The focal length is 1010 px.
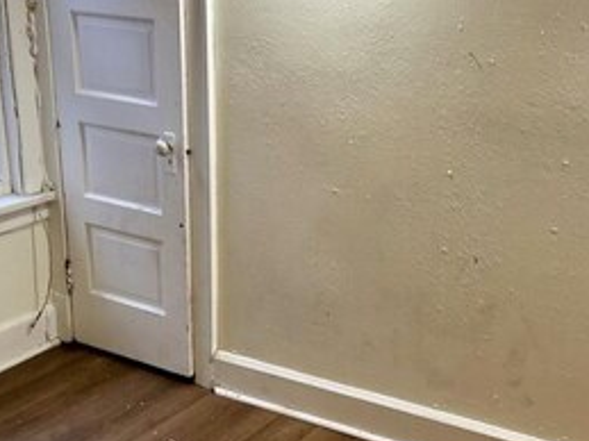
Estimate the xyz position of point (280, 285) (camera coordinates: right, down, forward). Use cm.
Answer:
(-4, 21, 322)

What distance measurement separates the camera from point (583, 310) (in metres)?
2.69

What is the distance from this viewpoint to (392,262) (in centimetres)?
297

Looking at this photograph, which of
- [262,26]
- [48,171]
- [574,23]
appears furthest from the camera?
[48,171]

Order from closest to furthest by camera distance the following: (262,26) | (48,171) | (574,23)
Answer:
1. (574,23)
2. (262,26)
3. (48,171)

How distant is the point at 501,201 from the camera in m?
2.74

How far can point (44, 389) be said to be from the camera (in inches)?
136

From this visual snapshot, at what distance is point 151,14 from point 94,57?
300 mm

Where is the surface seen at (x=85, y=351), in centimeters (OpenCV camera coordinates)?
(-78, 49, 373)

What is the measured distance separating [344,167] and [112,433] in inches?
44.0

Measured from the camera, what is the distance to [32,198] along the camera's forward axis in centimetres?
354

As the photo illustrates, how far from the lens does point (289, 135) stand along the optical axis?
3.06 metres

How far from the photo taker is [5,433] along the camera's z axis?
316 cm

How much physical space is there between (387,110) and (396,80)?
0.09m

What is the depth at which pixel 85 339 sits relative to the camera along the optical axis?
3.74 metres

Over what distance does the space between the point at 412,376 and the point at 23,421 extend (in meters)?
1.26

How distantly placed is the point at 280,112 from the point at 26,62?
38.5 inches

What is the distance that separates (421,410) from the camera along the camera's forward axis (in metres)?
3.03

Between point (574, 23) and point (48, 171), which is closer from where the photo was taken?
point (574, 23)

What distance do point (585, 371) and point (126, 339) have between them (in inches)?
65.5

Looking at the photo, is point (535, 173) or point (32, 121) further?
point (32, 121)

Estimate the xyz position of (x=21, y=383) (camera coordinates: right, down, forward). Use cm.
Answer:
(-95, 57, 349)

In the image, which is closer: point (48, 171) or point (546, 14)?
point (546, 14)
